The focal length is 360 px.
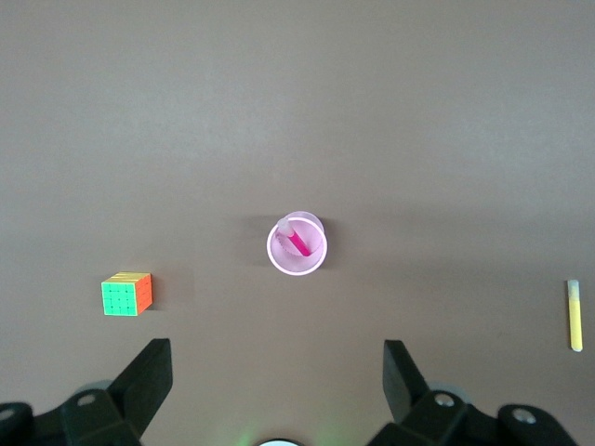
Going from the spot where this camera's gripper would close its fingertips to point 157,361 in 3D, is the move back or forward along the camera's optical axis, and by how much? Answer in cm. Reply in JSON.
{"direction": "back", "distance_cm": 2.6}

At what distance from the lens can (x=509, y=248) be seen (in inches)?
24.27

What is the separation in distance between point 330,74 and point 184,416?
696 millimetres

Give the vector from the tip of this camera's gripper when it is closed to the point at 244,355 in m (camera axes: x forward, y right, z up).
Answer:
(0.515, -0.096, -0.181)

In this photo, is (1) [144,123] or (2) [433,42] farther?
(1) [144,123]

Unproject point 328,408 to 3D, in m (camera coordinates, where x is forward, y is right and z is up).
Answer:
(0.685, 0.055, -0.347)

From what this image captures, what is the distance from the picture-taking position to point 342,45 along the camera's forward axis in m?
0.58

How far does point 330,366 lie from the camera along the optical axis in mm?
671

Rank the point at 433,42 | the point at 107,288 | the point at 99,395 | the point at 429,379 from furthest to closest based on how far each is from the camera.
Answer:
the point at 429,379, the point at 107,288, the point at 433,42, the point at 99,395

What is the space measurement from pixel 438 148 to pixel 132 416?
1.940 ft

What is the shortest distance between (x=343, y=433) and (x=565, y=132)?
66.3cm

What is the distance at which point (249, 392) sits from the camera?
691 millimetres

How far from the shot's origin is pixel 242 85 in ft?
1.98

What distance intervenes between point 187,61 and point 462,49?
450 mm

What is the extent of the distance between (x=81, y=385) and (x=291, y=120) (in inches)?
25.92

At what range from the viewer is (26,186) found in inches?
25.70

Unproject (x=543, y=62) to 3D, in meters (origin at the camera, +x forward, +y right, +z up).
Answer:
(0.567, 0.386, 0.261)

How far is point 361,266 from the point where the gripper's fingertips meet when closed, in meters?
0.49

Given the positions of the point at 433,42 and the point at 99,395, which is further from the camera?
the point at 433,42

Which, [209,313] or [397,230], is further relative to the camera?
[209,313]

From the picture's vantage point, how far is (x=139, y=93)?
615 millimetres

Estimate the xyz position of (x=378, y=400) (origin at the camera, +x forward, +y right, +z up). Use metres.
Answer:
(0.676, 0.149, -0.329)

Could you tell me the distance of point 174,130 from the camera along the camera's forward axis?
0.62 m

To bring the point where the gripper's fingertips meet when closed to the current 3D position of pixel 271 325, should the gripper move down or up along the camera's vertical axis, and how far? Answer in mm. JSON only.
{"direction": "down", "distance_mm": 121}

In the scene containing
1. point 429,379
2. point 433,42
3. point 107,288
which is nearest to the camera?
point 433,42

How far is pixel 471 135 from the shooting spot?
0.59m

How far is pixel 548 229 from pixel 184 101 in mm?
658
